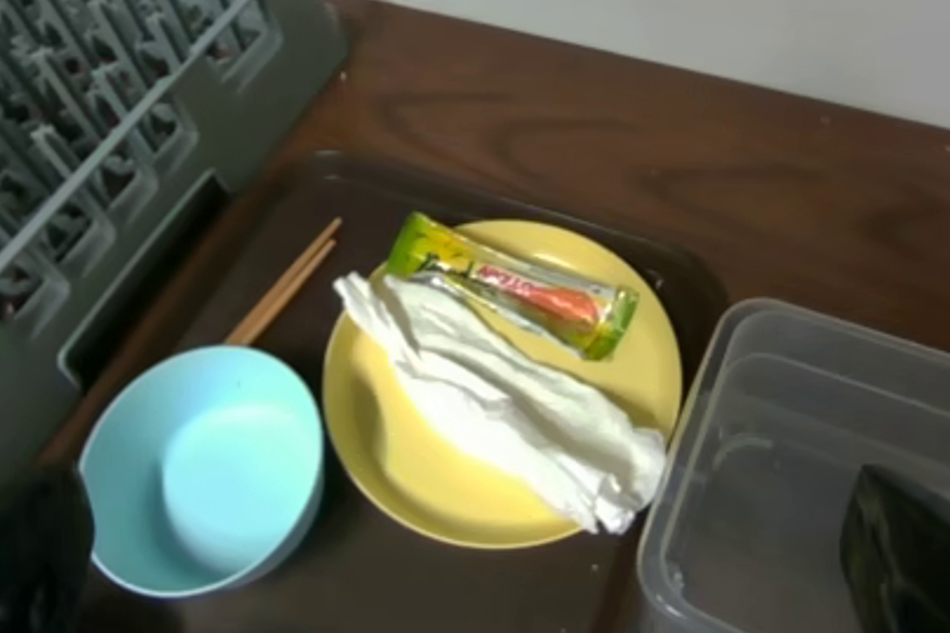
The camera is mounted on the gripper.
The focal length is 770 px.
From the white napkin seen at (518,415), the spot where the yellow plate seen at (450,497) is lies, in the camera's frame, 3.3 cm to the left, 4.2 cm down and 0.7 cm forward.
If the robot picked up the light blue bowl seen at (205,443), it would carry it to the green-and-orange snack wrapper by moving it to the right in the frame.
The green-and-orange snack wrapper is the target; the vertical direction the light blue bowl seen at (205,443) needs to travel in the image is up.
